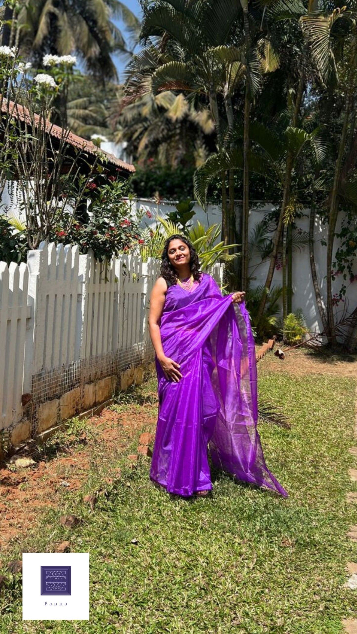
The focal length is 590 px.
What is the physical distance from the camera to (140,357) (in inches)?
268

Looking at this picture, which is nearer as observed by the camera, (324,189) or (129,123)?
(324,189)

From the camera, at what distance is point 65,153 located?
576 centimetres

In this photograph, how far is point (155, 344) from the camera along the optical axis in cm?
379

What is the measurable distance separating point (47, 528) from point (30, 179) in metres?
3.08

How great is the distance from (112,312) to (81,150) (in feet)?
5.21

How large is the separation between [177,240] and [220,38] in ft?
23.0

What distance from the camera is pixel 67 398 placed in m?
4.75

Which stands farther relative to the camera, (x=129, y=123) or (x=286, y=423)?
(x=129, y=123)

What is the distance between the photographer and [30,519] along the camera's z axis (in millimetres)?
3164

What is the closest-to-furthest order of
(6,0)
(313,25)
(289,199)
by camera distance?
(6,0), (313,25), (289,199)

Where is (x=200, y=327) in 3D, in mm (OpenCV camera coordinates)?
(147, 69, 3842)

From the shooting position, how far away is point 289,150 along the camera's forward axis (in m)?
9.67

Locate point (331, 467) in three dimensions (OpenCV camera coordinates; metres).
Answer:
(1.17, 1.15, 4.48)

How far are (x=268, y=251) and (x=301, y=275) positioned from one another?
76 cm

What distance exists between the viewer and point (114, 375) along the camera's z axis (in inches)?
231

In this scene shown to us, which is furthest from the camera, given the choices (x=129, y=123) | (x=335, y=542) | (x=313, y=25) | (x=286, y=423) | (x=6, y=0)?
(x=129, y=123)

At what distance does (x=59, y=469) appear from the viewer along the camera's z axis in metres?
3.87

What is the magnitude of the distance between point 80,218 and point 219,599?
406 cm

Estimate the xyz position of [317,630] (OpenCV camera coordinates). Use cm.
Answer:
(58, 130, 245)

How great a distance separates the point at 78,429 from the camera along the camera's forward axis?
15.4 feet

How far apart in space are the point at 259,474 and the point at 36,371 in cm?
174

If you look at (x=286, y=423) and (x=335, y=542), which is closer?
(x=335, y=542)
